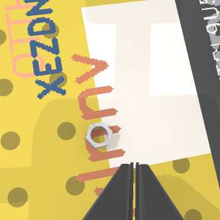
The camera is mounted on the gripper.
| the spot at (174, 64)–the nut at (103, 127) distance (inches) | 1.7 |
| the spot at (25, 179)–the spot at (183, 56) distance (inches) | 3.4 |
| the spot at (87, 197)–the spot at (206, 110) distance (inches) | 2.5 |
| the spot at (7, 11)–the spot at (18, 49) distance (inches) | 0.7 |
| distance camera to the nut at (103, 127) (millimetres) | 127 |
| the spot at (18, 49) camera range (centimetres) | 13.6 |
